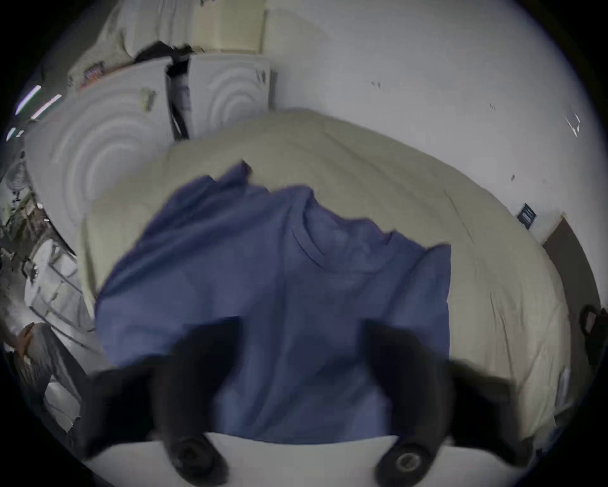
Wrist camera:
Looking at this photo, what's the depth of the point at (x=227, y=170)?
The point at (x=227, y=170) sits about 27.7 cm away.
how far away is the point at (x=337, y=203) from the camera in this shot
It's 25.1 cm away.
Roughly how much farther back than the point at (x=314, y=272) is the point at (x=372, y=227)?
by 3.8 cm
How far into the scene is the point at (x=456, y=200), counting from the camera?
I'd estimate 34.9 cm.
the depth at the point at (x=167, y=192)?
Maybe 24.0 cm.
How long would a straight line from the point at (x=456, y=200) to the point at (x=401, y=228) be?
I'd say 29.3 cm.
